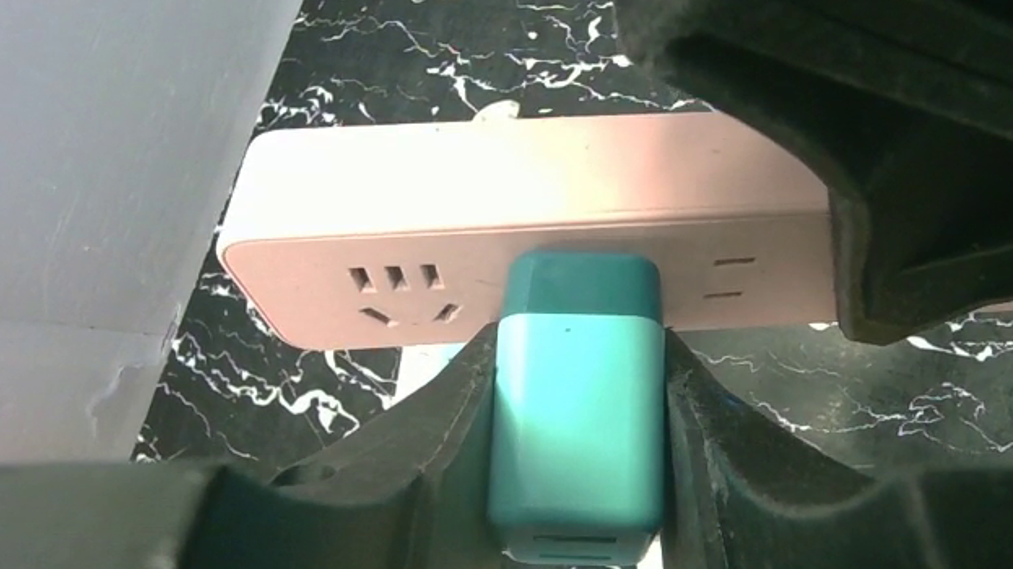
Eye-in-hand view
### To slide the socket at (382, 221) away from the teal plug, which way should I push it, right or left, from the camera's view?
left

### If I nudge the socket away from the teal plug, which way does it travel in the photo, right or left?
left

